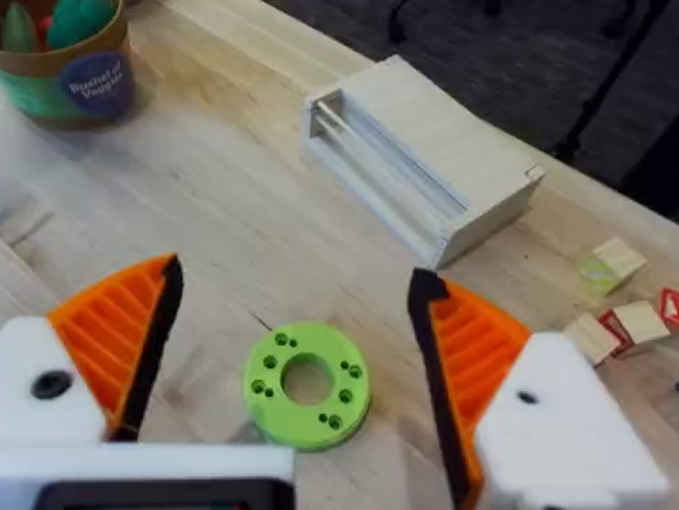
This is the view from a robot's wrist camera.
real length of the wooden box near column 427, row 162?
19.1 cm, roughly.
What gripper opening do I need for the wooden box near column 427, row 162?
I'd put it at 12.0 cm.
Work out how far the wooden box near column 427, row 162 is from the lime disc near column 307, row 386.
~20.3 cm
